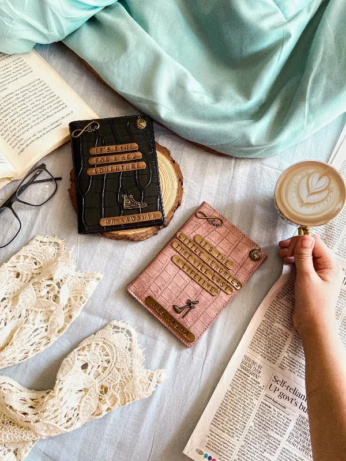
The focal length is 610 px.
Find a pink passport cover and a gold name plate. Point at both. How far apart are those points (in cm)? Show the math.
Pink passport cover: at (185, 286), depth ≈ 73.4 cm
Gold name plate: at (130, 218), depth ≈ 73.8 cm
Offset across the image ≈ 10.4 cm
Depth offset = 73.8 - 73.4 = 0.4 cm
Distance = √(offset across the image² + depth offset²) = √(10.4² + 0.4²) = 10.4 cm
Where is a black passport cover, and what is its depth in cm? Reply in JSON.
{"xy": [115, 184], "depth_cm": 74.7}
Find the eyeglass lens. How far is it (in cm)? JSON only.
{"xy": [36, 188], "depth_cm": 75.8}
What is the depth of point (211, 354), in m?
0.722
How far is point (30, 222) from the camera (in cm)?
74.7
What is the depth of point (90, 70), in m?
0.809
